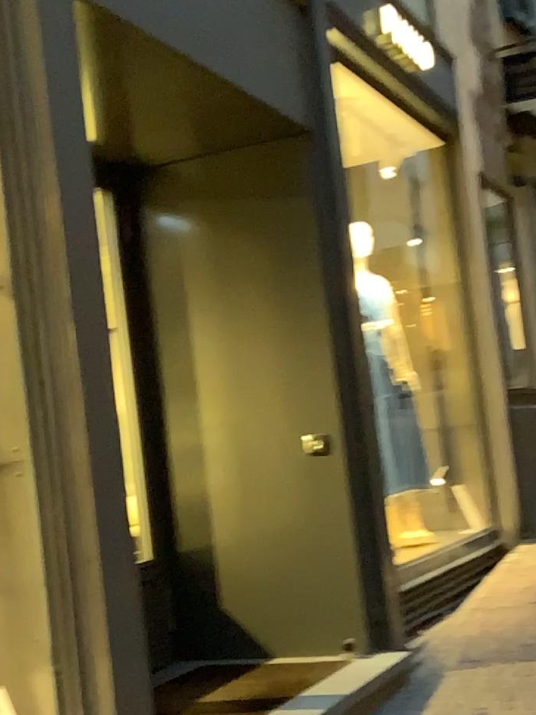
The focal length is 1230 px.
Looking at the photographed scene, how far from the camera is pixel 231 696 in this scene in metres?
4.30

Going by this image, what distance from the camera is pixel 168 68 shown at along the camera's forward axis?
13.7 ft

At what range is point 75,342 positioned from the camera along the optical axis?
3.11m

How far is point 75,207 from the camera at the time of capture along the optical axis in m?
3.17

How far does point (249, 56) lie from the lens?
465cm

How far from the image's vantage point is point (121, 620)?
313 centimetres

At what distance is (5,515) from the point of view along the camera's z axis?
3.11m
